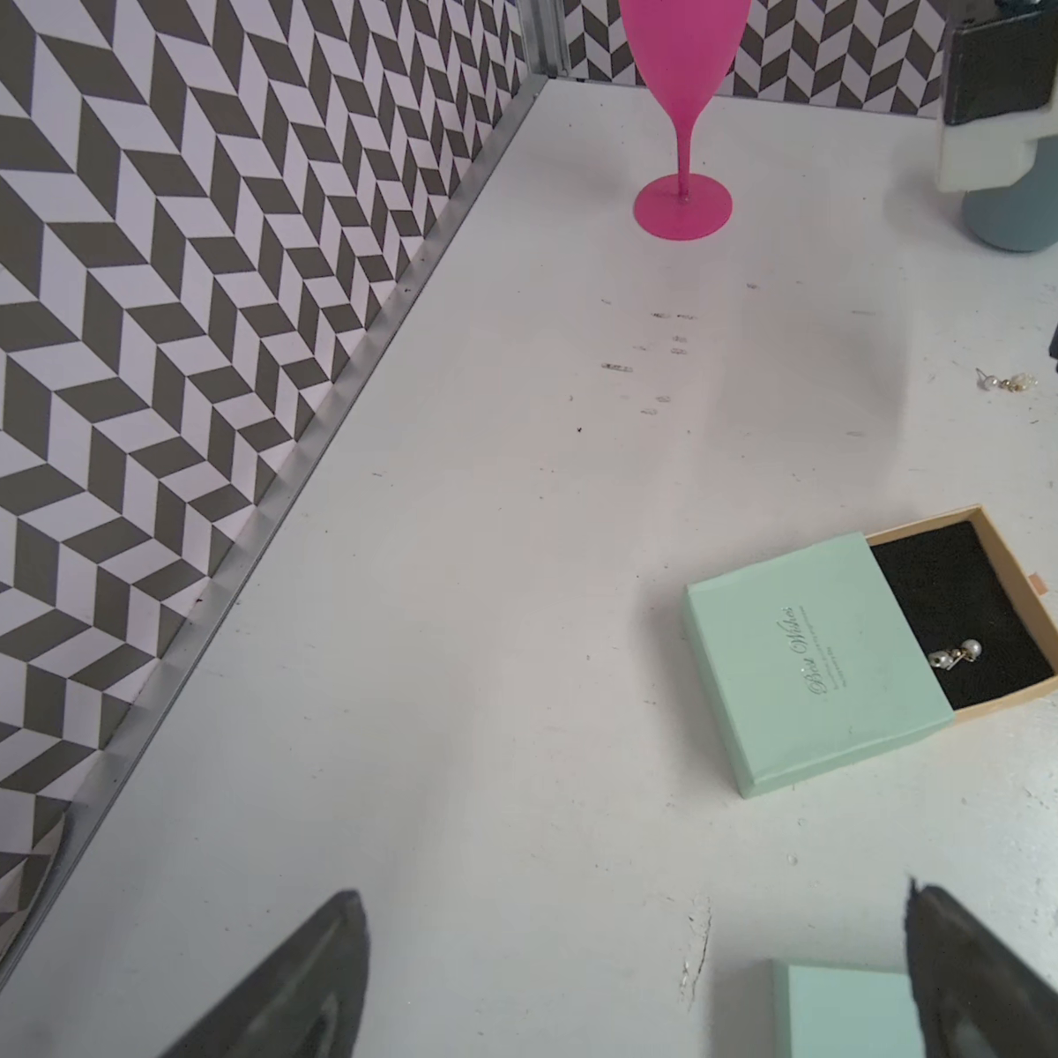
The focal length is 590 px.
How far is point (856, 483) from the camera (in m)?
0.334
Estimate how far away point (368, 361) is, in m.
0.418
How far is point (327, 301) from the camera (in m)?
0.396
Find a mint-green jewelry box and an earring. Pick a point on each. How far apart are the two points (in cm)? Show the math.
Mint-green jewelry box: at (825, 692), depth ≈ 26.0 cm
Earring: at (966, 651), depth ≈ 27.5 cm
Offset in the image plane ≈ 7.3 cm
Depth offset = 27.5 - 26.0 = 1.5 cm
Total distance = √(offset in the image plane² + depth offset²) = √(7.3² + 1.5²) = 7.5 cm
